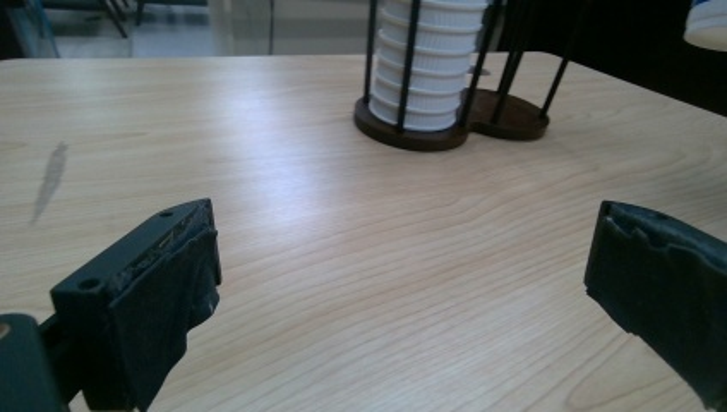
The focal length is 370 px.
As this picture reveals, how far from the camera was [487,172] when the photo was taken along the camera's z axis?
0.293 metres

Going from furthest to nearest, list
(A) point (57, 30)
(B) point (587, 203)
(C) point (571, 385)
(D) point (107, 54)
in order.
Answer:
(A) point (57, 30) > (D) point (107, 54) > (B) point (587, 203) > (C) point (571, 385)

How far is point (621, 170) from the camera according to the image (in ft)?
1.065

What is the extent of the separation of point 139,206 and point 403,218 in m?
0.155

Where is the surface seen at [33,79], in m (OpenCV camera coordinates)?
(-0.297, -0.114, 0.333)

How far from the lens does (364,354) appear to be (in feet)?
0.510

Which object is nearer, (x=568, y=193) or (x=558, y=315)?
(x=558, y=315)

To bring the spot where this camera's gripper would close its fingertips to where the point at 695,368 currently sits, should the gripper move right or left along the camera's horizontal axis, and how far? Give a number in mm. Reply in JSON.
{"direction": "right", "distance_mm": 50}

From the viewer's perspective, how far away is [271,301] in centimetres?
17.2

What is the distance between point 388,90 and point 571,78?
1.346 ft

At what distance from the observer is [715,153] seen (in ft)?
1.258

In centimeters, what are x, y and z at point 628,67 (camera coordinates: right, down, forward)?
(85.2, -44.5, 118.7)

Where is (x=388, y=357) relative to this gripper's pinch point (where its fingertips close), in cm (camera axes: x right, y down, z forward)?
(0.1, 6.1, 4.4)

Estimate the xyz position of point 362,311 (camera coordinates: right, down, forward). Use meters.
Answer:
(0.000, 0.049, 0.173)

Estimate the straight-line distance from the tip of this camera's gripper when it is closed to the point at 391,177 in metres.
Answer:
0.160

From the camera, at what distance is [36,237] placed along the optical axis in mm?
185

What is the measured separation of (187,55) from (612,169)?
2756 millimetres

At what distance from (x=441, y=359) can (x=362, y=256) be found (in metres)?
0.067

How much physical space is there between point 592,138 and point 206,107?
0.377 m

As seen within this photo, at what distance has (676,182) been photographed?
0.319 m

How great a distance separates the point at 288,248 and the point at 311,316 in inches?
1.82

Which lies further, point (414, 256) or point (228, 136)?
point (228, 136)

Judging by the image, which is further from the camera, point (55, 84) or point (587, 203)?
point (55, 84)

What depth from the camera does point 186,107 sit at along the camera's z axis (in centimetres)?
32.5

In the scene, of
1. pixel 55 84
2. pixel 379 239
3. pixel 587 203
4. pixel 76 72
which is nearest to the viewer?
pixel 379 239

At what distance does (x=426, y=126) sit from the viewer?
311 millimetres

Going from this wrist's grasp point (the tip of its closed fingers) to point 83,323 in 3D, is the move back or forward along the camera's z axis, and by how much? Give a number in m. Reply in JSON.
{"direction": "back", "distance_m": 0.057}
